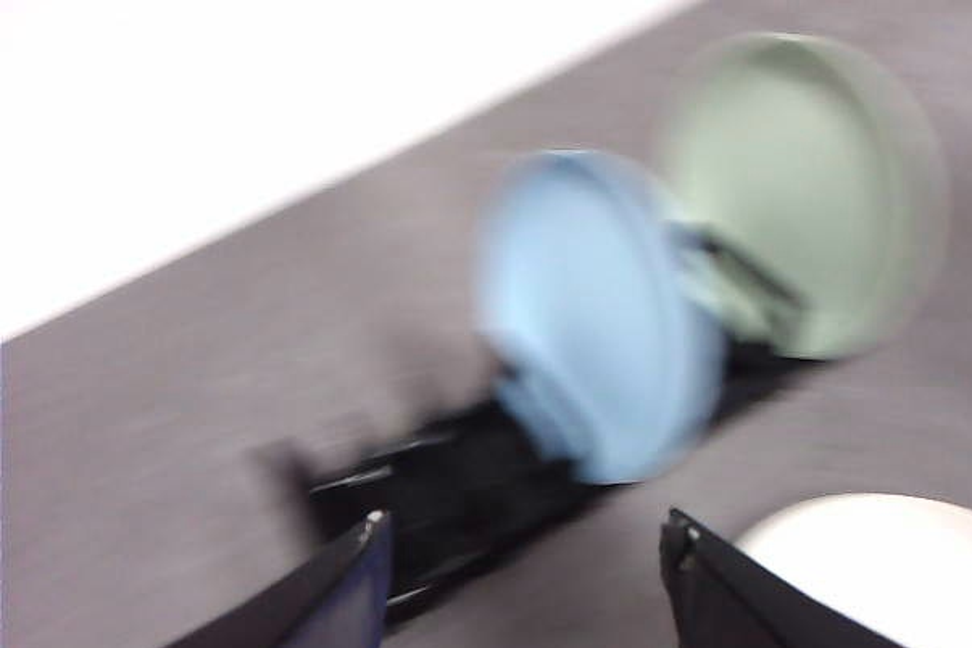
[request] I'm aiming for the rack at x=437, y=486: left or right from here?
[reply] left
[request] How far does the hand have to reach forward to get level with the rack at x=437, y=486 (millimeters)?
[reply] 326
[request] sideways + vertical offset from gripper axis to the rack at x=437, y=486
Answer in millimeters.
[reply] left by 61, down by 164
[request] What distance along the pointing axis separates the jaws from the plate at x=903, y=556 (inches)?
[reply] 9.6
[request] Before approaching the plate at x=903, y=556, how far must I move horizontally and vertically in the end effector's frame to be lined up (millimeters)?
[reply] right by 214, down by 166
